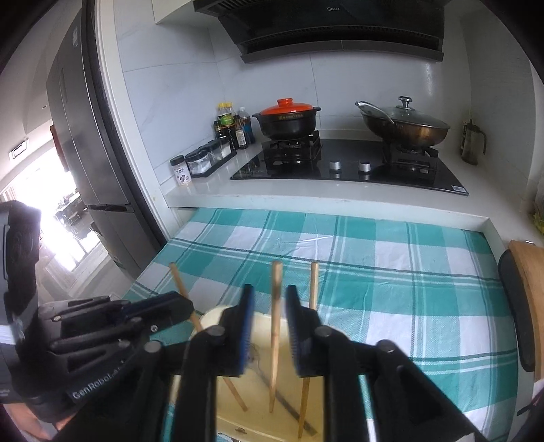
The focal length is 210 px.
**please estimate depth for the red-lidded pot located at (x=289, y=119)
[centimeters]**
60.7

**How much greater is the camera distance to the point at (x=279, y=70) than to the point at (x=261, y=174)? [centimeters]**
12.0

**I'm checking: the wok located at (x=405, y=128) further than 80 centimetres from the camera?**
no

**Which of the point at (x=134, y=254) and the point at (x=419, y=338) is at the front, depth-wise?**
point at (x=419, y=338)

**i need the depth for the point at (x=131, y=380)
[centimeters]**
4.9

